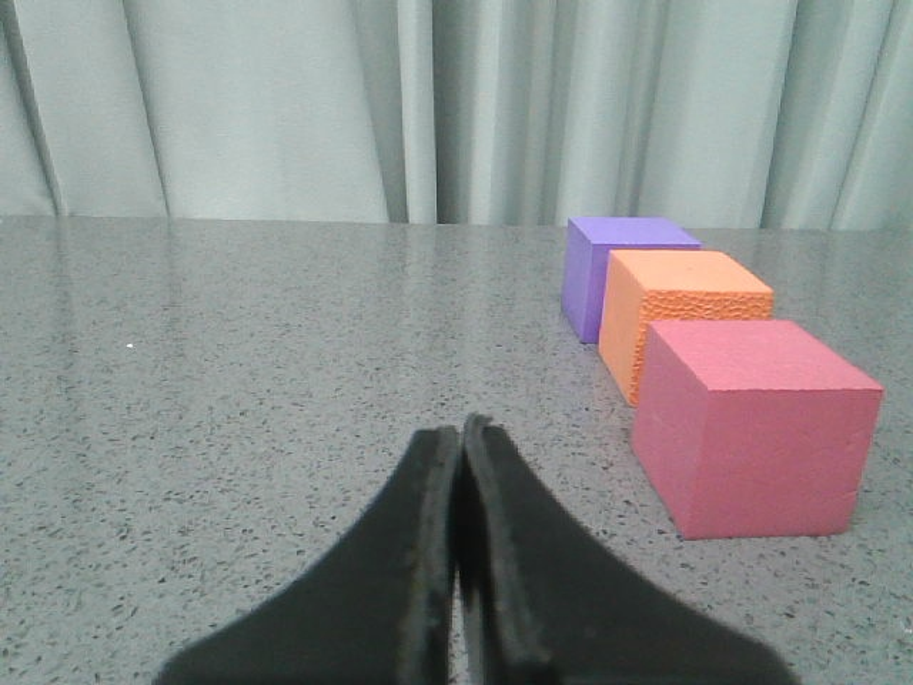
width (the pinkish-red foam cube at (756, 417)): 86 mm
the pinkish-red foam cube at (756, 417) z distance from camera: 231 mm
